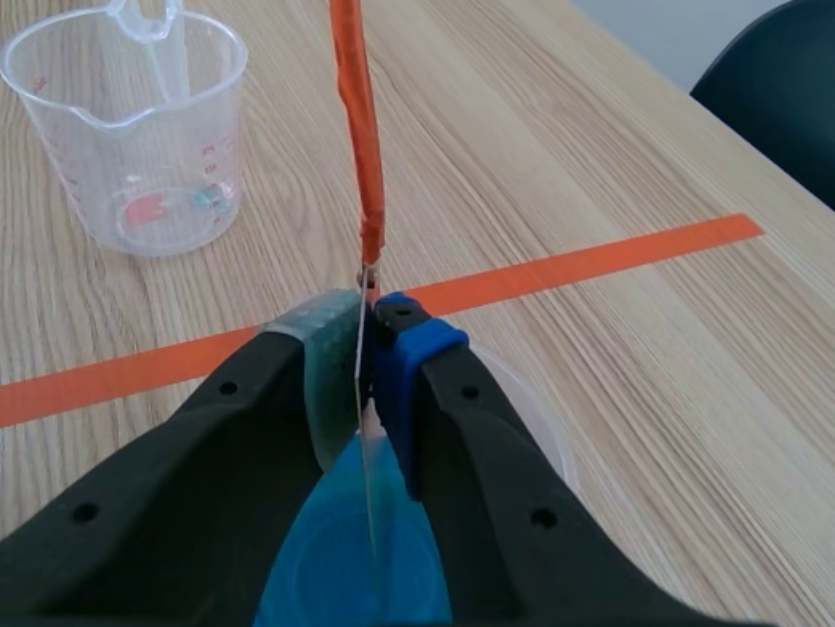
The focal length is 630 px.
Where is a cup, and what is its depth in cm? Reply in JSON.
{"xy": [135, 124], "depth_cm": 22.8}
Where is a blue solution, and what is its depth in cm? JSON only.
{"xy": [327, 573], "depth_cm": 20.6}
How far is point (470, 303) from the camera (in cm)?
30.2
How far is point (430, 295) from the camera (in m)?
0.302
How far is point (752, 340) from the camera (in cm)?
30.6
